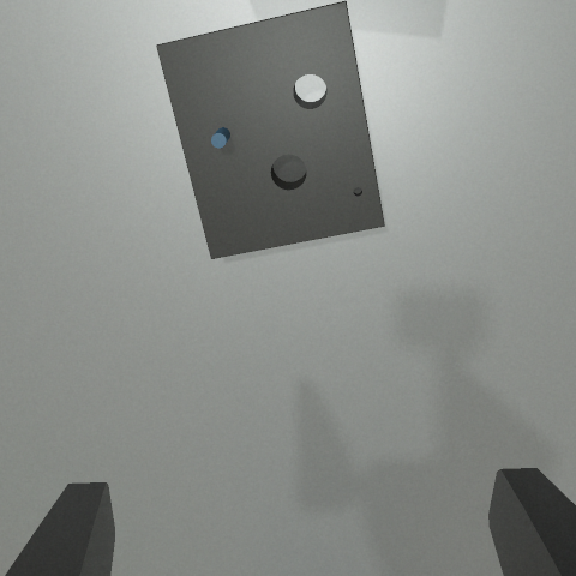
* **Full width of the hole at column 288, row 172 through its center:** 1.7 centimeters
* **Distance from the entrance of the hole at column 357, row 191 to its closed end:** 0.5 centimeters
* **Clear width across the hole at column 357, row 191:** 0.4 centimeters
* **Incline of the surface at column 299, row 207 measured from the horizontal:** 0 degrees
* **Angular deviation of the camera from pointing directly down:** 21 degrees
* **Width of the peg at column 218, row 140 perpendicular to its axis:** 0.7 centimeters
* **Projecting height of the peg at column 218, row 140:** 1.7 centimeters
